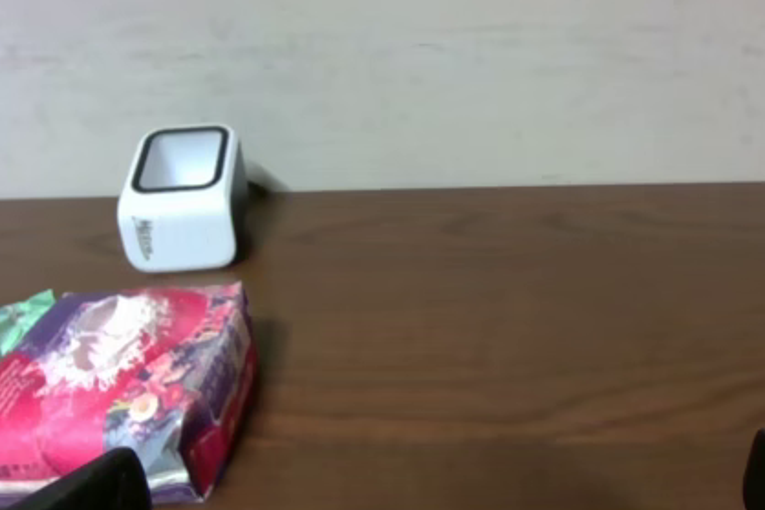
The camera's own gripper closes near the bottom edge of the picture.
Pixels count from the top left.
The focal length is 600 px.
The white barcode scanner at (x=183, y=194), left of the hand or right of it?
Left!
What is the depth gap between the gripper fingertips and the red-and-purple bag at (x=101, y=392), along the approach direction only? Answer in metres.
Estimated 0.156 metres.
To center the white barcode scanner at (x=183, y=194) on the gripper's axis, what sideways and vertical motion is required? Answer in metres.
Move the gripper 0.197 metres left and 0.060 metres down.
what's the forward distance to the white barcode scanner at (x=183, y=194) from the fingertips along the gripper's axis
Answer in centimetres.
I'd say 37.4 centimetres.
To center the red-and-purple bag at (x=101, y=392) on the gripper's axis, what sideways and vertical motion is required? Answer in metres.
The alignment correction needed for the red-and-purple bag at (x=101, y=392) in gripper coordinates is 0.156 metres left and 0.091 metres down.
